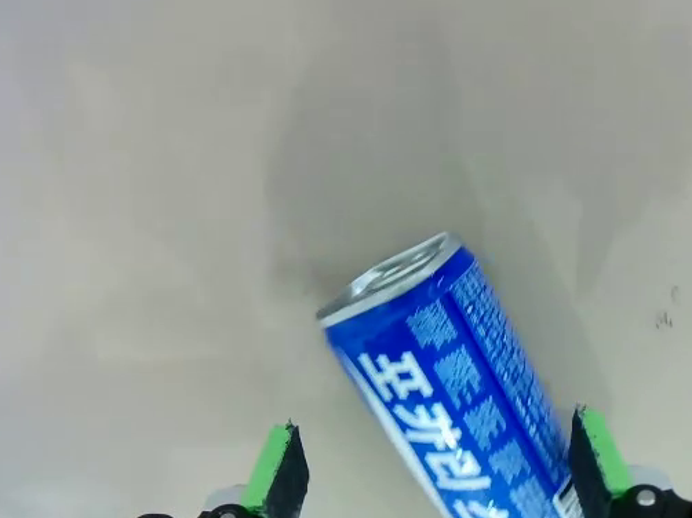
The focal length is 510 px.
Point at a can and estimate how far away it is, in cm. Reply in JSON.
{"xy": [447, 372], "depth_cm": 13.8}
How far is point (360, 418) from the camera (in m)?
0.19
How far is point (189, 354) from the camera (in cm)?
17.5
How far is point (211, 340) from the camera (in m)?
0.18
